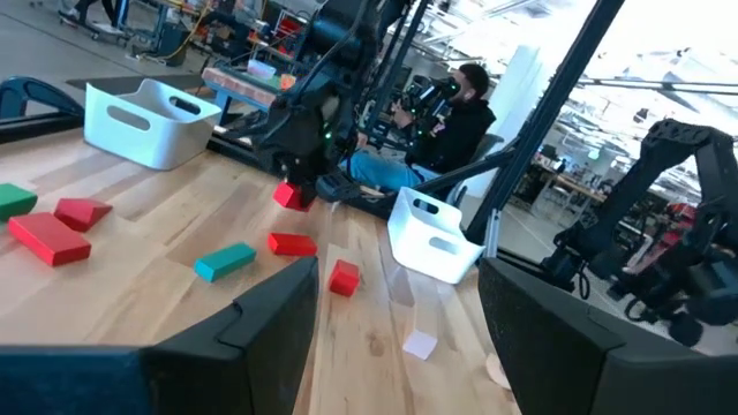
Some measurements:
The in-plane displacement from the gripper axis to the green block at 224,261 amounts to 16.7 cm to the left and 12.9 cm down.
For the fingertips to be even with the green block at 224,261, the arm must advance 25.6 cm.
